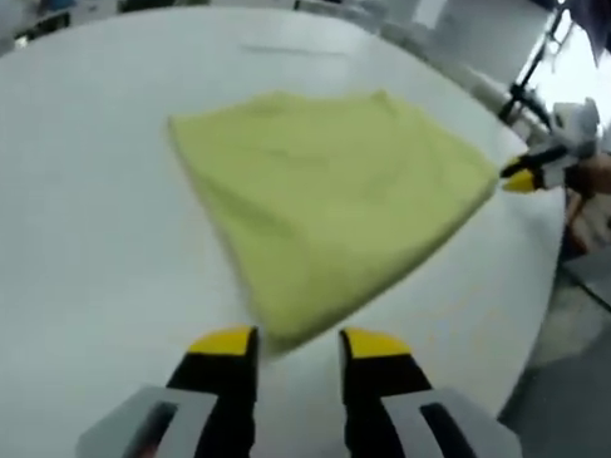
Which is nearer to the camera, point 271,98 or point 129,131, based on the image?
point 129,131

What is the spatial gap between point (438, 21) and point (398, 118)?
501.0 centimetres

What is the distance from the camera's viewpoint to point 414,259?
0.618 feet

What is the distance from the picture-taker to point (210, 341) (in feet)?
0.293

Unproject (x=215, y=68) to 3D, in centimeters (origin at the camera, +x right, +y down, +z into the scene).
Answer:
(-12.6, -22.5, 31.1)

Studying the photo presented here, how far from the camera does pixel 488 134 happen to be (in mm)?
475

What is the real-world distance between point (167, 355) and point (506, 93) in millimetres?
2815

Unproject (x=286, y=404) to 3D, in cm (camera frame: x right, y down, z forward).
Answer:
(-0.9, 8.8, 11.3)

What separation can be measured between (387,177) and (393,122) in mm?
120

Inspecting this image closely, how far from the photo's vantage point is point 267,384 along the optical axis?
11.8 centimetres

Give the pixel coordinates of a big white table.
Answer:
(35, 237)

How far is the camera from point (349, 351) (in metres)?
0.093

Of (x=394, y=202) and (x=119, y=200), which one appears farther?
(x=394, y=202)

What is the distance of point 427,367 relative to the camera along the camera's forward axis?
0.142 m

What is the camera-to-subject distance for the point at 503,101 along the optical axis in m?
1.523

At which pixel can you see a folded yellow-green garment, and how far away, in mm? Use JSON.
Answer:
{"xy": [330, 206], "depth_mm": 193}

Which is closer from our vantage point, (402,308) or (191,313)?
(191,313)

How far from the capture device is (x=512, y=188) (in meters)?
0.277

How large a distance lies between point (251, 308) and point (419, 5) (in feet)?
15.101
